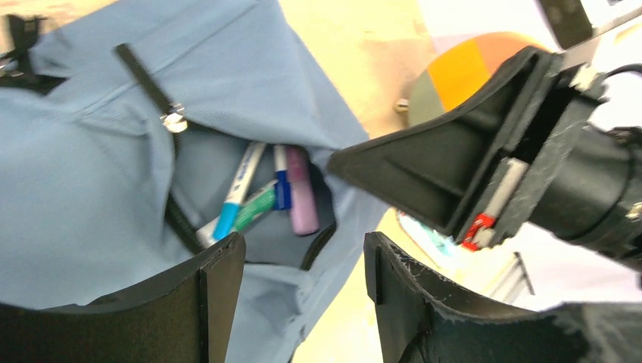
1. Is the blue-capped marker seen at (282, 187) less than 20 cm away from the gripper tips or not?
Yes
